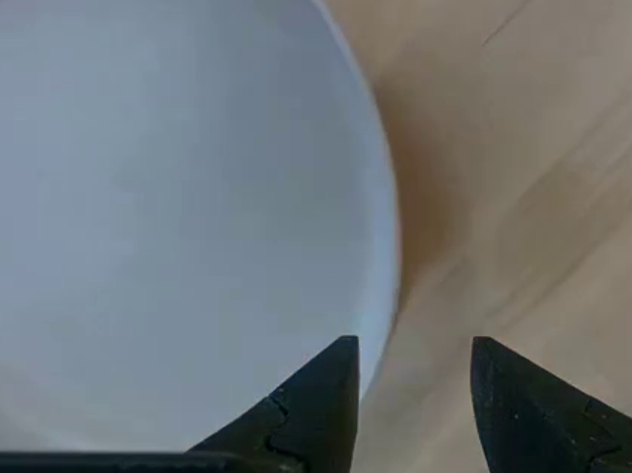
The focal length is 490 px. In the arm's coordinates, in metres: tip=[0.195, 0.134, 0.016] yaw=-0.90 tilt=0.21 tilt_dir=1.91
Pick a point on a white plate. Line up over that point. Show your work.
White plate: pixel (119, 210)
Going straight down, the gripper lands at: (433, 314)
Gap right in the image ~ -0.093 m
Gap up in the image ~ 0.028 m
Image right, in the arm's axes = (cos(yaw), sin(yaw)) = (cos(-0.90), sin(-0.90)) = (0.622, -0.783)
Image up, in the arm's axes = (-sin(yaw), cos(yaw)) = (0.783, 0.622)
Move = gap right * image right + gap up * image up = -0.093 * (0.622, -0.783) + 0.028 * (0.783, 0.622) = (-0.036, 0.090) m
New position = tip + move = (0.195, 0.134) + (-0.036, 0.090) = (0.159, 0.224) m
Distance to move = sqrt((-0.036)**2 + 0.090**2) = 0.097 m
Lined up before moving (within 0.02 m)? 0.097 >= 0.02, so no
